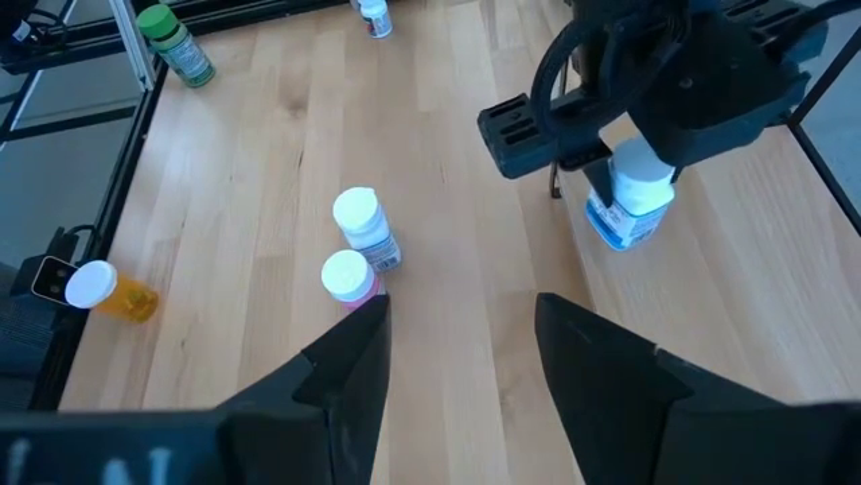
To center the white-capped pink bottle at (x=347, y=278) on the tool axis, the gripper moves 74 mm left and 90 mm down.
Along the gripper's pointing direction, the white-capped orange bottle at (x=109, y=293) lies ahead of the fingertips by 259 mm.
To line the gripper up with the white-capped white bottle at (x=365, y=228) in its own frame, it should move 63 mm left and 59 mm down.
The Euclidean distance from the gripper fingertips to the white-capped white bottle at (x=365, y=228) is 257 mm.
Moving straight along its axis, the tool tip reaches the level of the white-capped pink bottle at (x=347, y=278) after 212 mm.
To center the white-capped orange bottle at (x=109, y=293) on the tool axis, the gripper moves 304 mm left and 128 mm down.
